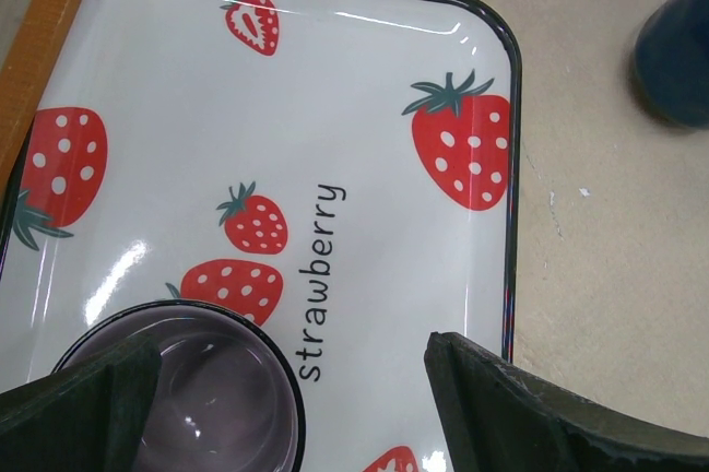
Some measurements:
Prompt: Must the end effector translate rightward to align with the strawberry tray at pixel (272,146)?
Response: nope

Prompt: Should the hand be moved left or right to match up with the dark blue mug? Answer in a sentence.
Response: Relative to the gripper, the dark blue mug is on the right.

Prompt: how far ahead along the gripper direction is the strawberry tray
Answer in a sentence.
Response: The approach-axis offset between the TCP and the strawberry tray is 0.146 m.

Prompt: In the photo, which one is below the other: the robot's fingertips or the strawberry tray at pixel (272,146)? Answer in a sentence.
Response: The robot's fingertips appear below the strawberry tray at pixel (272,146) in the photo.

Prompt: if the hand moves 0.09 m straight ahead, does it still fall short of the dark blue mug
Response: yep

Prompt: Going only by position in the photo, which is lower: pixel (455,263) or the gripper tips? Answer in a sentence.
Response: In the photo, the gripper tips appear lower than pixel (455,263).

